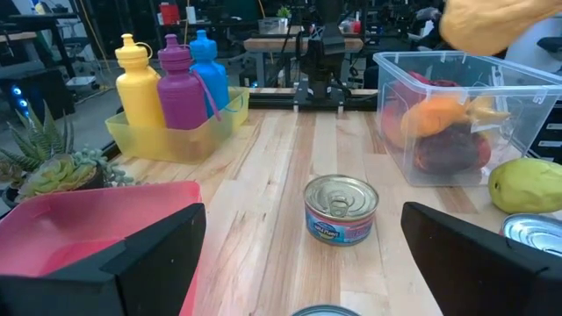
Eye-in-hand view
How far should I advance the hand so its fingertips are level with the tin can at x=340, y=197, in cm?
20
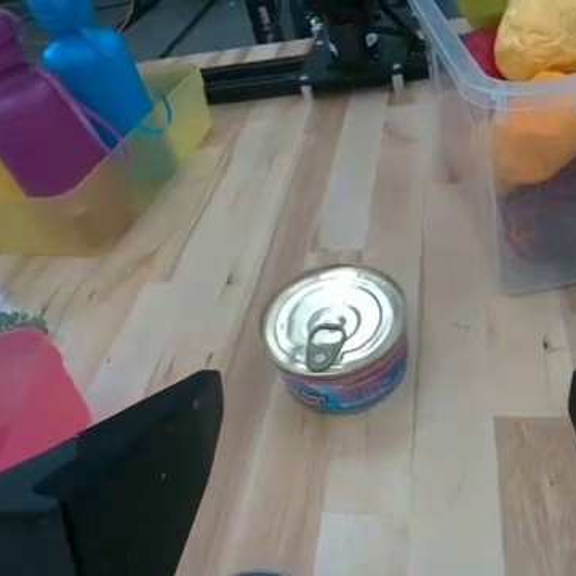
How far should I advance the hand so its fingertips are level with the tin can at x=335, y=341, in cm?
17
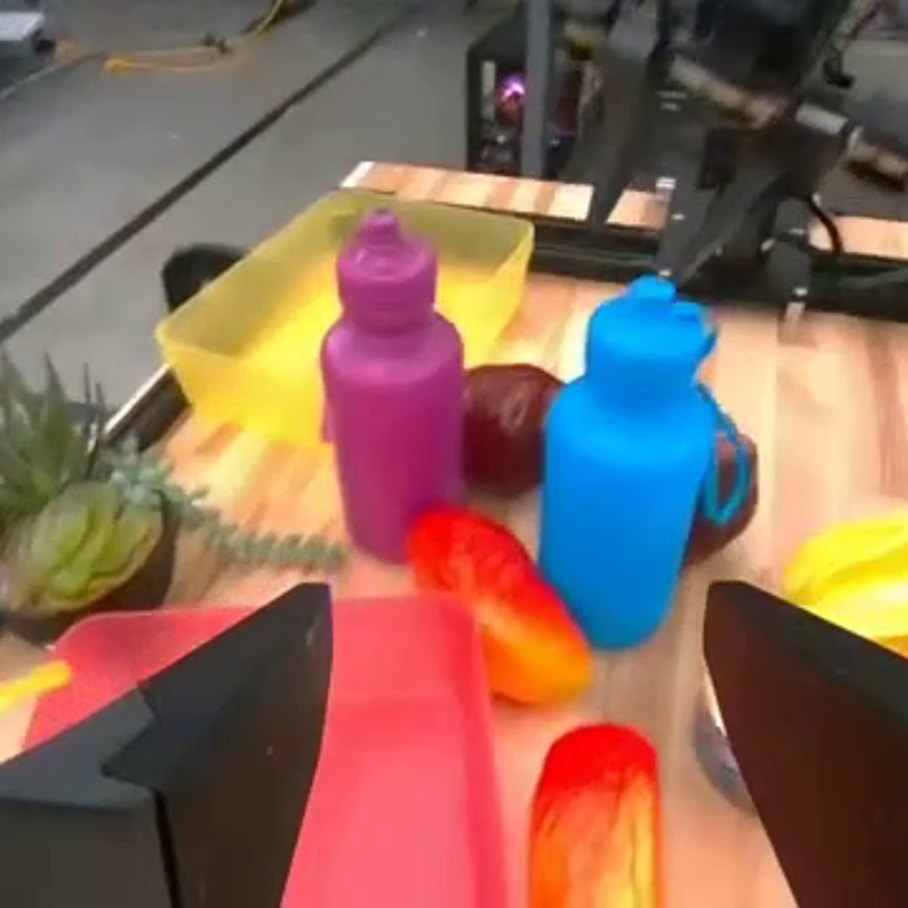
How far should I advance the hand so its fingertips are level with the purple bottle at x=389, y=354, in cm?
29
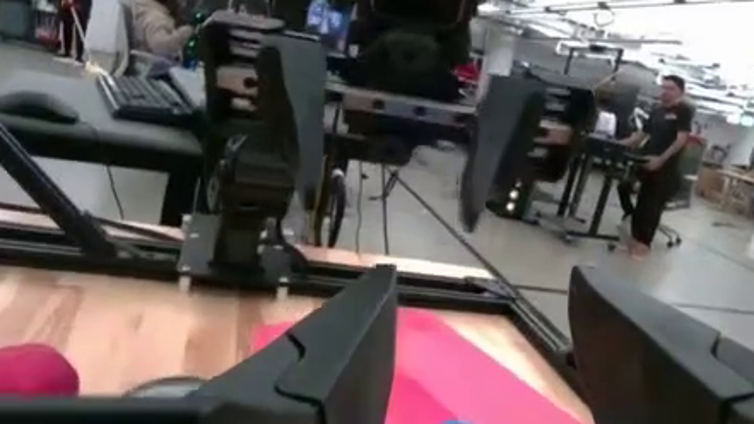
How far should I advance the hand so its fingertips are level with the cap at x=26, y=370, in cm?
19
